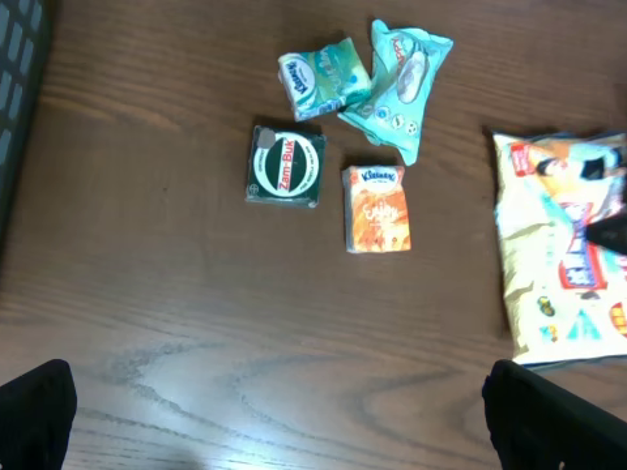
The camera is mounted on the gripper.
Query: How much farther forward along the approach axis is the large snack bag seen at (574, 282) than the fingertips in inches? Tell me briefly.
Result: Still 9.9 inches.
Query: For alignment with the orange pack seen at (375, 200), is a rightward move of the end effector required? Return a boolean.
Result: true
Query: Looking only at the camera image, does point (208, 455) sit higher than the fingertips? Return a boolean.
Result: False.
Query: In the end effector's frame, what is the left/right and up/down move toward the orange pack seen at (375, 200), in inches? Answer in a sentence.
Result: Aligning the claw with the orange pack seen at (375, 200) in gripper coordinates takes 3.3 inches right and 2.3 inches down.
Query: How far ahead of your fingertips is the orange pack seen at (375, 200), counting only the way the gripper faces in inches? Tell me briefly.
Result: Close to 10.3 inches.
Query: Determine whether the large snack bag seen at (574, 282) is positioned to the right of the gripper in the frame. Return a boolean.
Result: true
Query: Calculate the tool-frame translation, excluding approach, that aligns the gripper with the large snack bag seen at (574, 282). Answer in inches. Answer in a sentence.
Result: It's 10.6 inches right and 5.2 inches down in the gripper's frame.
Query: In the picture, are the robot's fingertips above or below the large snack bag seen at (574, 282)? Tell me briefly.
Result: In the picture, the robot's fingertips are below the large snack bag seen at (574, 282).
